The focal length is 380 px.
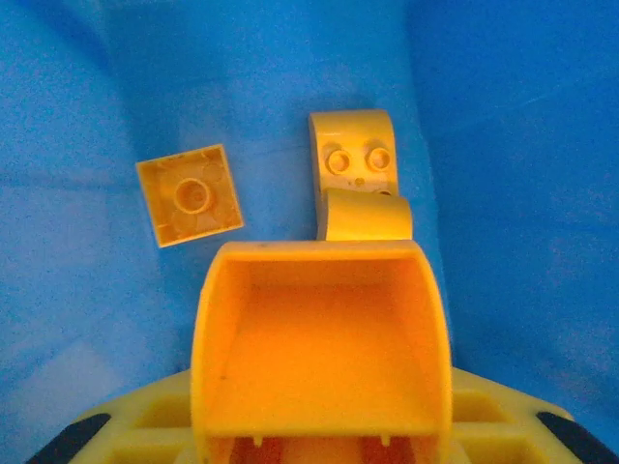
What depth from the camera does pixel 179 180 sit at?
0.142 meters

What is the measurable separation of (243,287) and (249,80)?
114mm

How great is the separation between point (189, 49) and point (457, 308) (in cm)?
15.8

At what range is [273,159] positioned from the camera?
0.164 meters

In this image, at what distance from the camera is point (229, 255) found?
63mm

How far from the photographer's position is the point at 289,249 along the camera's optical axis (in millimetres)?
63

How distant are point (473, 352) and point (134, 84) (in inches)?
6.96

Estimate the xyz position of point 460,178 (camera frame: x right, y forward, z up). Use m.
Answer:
(0.060, 0.155, 0.022)

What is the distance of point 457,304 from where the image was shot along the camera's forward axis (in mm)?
165

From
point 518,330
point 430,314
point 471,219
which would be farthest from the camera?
point 471,219

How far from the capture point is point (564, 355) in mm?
110

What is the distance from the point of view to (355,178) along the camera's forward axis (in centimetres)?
14.7

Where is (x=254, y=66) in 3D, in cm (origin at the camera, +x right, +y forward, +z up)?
(-2.5, 16.0, 7.0)

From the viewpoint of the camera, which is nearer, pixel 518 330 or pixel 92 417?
pixel 92 417

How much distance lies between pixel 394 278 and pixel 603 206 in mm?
61

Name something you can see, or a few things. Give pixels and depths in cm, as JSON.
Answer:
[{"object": "studded yellow brick", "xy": [353, 155], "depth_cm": 14.6}, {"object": "hollow yellow-orange brick", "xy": [319, 329], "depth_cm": 7.2}, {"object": "square yellow brick", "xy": [191, 195], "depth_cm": 14.3}]

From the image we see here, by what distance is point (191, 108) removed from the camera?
157 millimetres

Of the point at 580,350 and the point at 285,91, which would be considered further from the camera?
the point at 285,91
